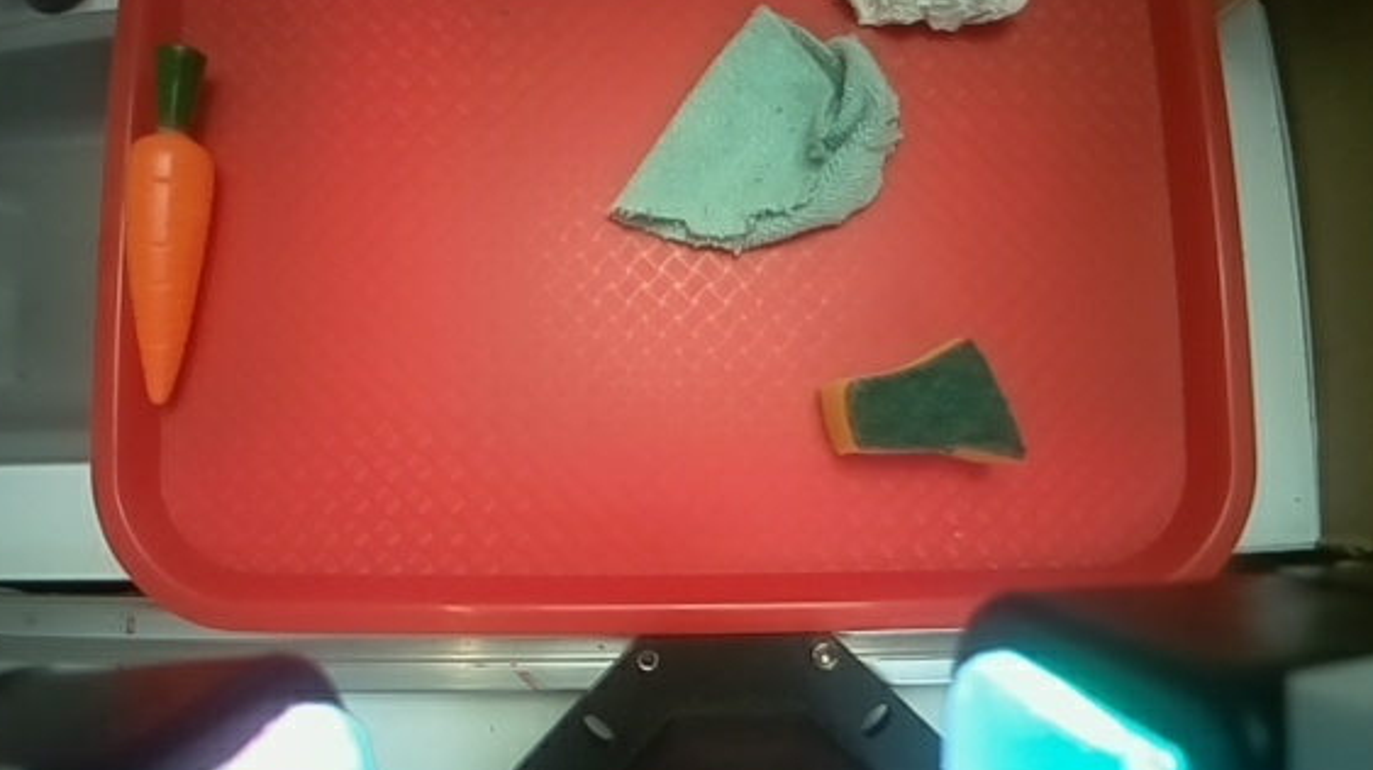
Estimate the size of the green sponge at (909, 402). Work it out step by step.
Actual span ≈ 6.0 cm
Edges: (823, 402), (1008, 402)
Apparent span = 1008 - 823 = 185 px
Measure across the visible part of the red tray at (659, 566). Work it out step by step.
Actual span ≈ 40.5 cm
Edges: (103, 232), (1235, 232)
Apparent span = 1235 - 103 = 1132 px
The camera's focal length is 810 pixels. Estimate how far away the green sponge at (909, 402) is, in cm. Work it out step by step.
Distance from the camera = focal length · actual span / apparent span = 810 · 6.0 / 185 = 26.3 cm
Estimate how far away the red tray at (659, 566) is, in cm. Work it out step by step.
Distance from the camera = focal length · actual span / apparent span = 810 · 40.5 / 1132 = 29.0 cm
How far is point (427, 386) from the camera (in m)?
0.285
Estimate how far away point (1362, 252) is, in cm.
27.3
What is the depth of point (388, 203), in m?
0.287
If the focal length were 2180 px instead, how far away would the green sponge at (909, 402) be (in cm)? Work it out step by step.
Distance from the camera = focal length · actual span / apparent span = 2180 · 6.0 / 185 = 70.7 cm
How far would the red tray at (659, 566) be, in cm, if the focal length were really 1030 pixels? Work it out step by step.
Distance from the camera = focal length · actual span / apparent span = 1030 · 40.5 / 1132 = 36.9 cm
